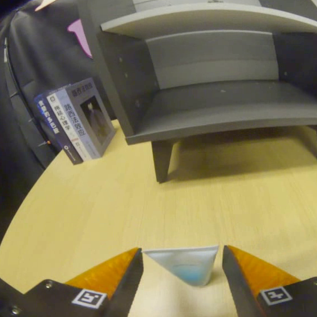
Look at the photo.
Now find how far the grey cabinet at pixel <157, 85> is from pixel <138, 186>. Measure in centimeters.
29.3 cm
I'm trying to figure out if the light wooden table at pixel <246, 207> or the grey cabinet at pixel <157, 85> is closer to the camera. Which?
The light wooden table
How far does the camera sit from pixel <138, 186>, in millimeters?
336 mm
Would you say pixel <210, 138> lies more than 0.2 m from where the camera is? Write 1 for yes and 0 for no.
1
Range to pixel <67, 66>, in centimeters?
54.2 cm
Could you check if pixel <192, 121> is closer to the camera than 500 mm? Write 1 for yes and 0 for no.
1
